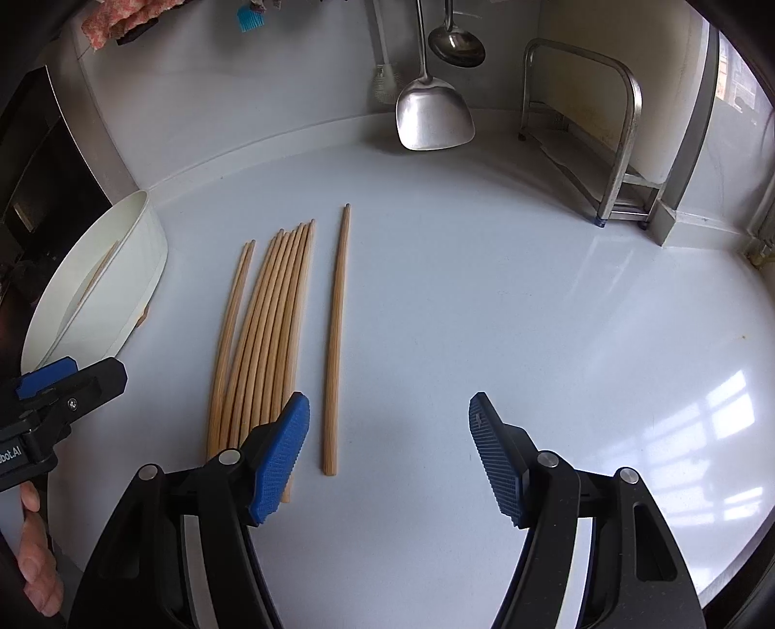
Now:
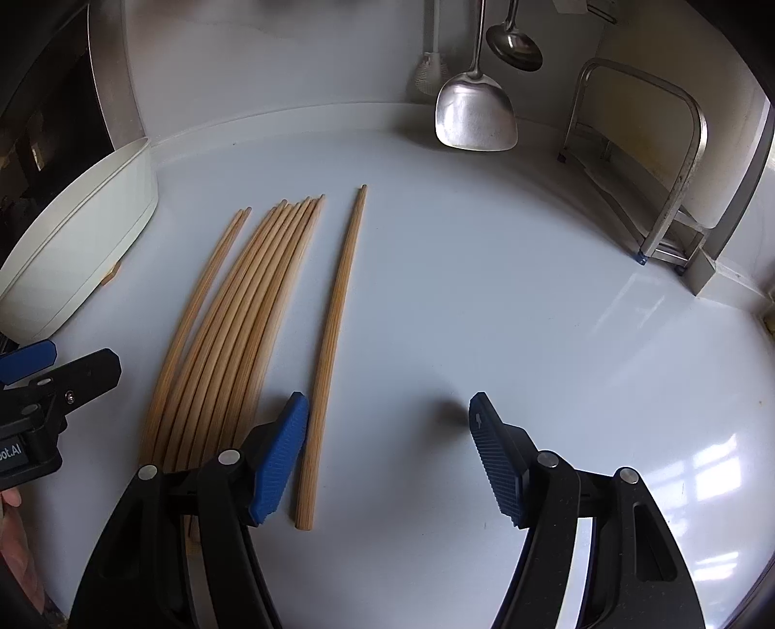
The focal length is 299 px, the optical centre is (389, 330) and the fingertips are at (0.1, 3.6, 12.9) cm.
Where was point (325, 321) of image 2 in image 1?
[329, 330]
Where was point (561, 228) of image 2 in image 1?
[520, 209]
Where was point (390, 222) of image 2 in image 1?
[372, 233]
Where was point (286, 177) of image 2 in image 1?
[277, 205]
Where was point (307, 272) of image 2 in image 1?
[312, 290]
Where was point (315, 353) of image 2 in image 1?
[325, 361]
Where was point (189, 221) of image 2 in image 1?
[202, 260]
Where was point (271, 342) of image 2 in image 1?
[294, 356]
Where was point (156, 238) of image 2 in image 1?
[174, 279]
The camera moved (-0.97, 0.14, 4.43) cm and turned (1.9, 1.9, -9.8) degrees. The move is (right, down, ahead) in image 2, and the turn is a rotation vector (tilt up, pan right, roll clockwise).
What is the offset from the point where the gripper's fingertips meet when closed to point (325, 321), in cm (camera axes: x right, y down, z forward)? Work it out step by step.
In image 1: (329, 330)
Lens distortion: small
Without the rotation = (329, 330) rotated by (-1.9, -1.9, 9.8) degrees = (319, 329)
Parallax in y = 329 − 321 = 8 px, too small to triangulate
Depth ≈ 15.0 cm
Right of the camera = (x − centre x) × depth ÷ focal length = (325 − 389) × 15.0 ÷ 299 = -3.2 cm
Down from the camera = (y − centre y) × depth ÷ focal length = (321 − 330) × 15.0 ÷ 299 = -0.5 cm
Offset = (right, down, depth) − fingertips = (-3.2, -0.5, 15.0) − (0.1, 3.6, 12.9) = (-3.3, -4.1, 2.1) cm
Between the fingers? no
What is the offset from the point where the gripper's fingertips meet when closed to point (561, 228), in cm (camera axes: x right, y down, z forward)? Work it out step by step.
In image 1: (520, 209)
Lens distortion: too large to triangulate
Depth ≈ 20.7 cm
Right of the camera ≈ 14.2 cm
Down from the camera ≈ -8.4 cm
Offset = (right, down, depth) − fingertips = (14.2, -8.4, 20.7) − (0.1, 3.6, 12.9) = (14.1, -12.0, 7.8) cm
Between the fingers? no
